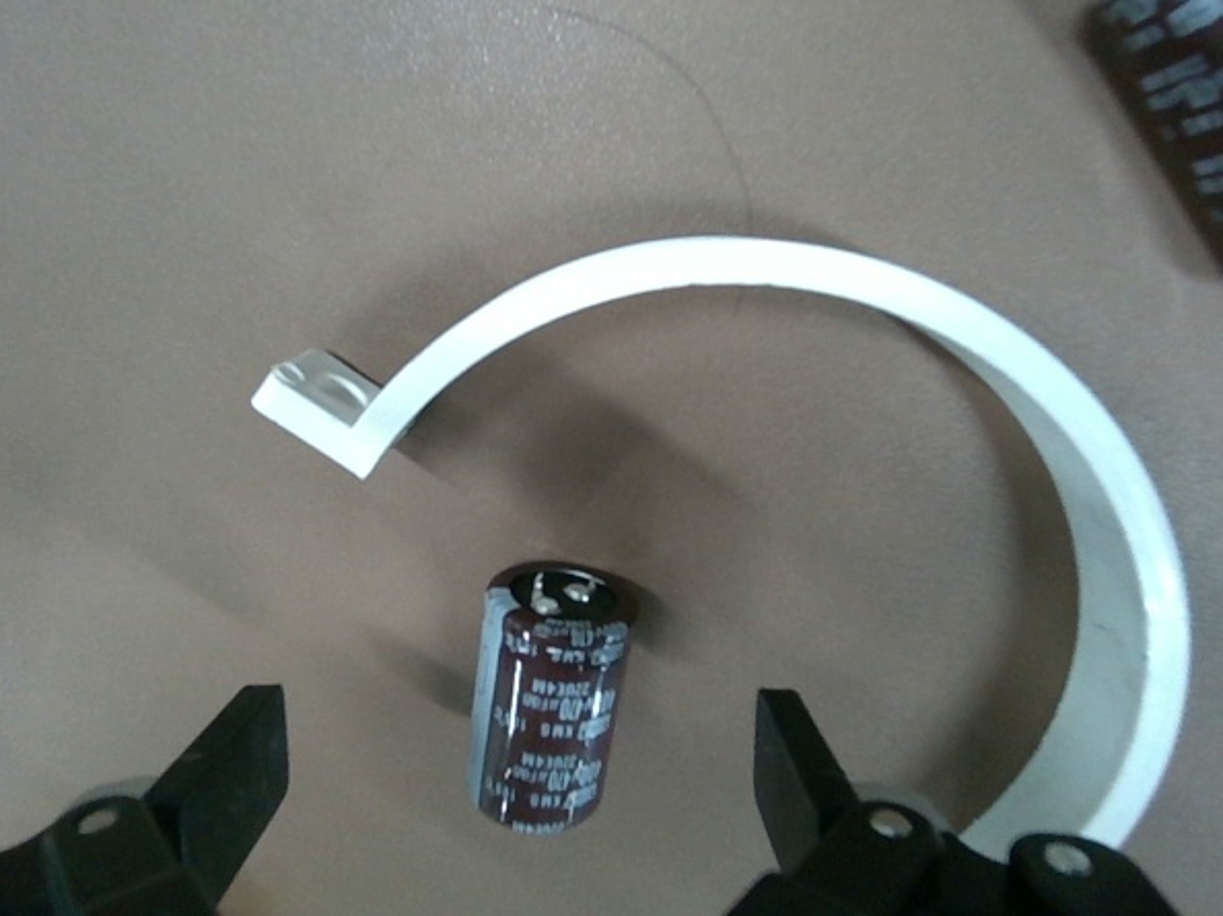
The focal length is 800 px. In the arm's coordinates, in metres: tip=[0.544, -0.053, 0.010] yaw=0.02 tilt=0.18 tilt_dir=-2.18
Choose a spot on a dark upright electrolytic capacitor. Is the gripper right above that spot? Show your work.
Dark upright electrolytic capacitor: at (554, 700)
Going straight down, the gripper lands at: (520, 732)
Error right in the picture ≈ 0.009 m
Error up in the picture ≈ 0.015 m
Picture right, in the arm's axes = (cos(yaw), sin(yaw)) = (cos(0.02), sin(0.02)) = (1.000, 0.020)
Picture up, in the arm's axes = (-sin(yaw), cos(yaw)) = (-0.020, 1.000)
Move = error right · picture right + error up · picture up = 0.009 · (1.000, 0.020) + 0.015 · (-0.020, 1.000) = (0.009, 0.015) m
Target = tip + move = (0.544, -0.053) + (0.009, 0.015) = (0.553, -0.038) m
Distance to move = √(0.009² + 0.015²) = 0.017 m
Lined up (within 0.02 m)? 0.017 < 0.02, so yes
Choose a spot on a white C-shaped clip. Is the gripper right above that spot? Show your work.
White C-shaped clip: at (791, 268)
Going straight down, the gripper lands at: (520, 732)
Error right in the picture ≈ 0.049 m
Error up in the picture ≈ 0.094 m
Picture right, in the arm's axes = (cos(yaw), sin(yaw)) = (cos(0.02), sin(0.02)) = (1.000, 0.020)
Picture up, in the arm's axes = (-sin(yaw), cos(yaw)) = (-0.020, 1.000)
Move = error right · picture right + error up · picture up = 0.049 · (1.000, 0.020) + 0.094 · (-0.020, 1.000) = (0.047, 0.095) m
Target = tip + move = (0.544, -0.053) + (0.047, 0.095) = (0.591, 0.042) m
Distance to move = √(0.047² + 0.095²) = 0.106 m
Lined up (within 0.02 m)? 0.106 ≥ 0.02, so no
